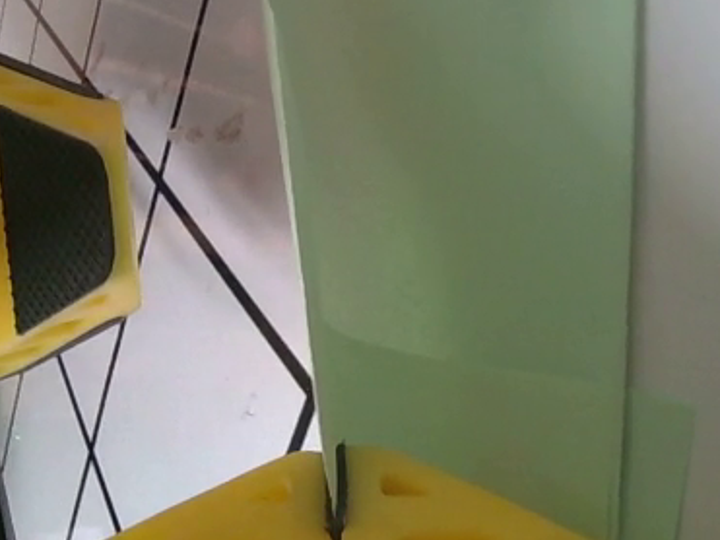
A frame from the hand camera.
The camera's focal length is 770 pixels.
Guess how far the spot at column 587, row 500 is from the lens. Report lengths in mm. Estimated at 99 millimetres.
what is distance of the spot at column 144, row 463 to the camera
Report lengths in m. Close to 0.221 metres.
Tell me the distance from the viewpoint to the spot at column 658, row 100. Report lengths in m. It's roughly 0.092 metres from the lens.
